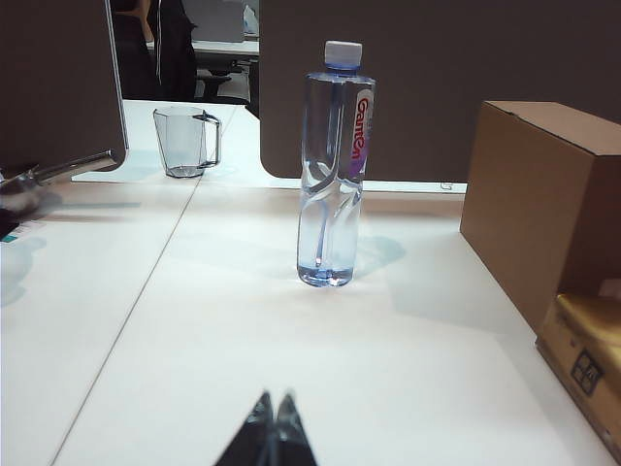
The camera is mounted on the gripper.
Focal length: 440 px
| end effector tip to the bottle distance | 327 millimetres |
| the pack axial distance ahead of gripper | 183 millimetres |
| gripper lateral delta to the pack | 204 millimetres right |
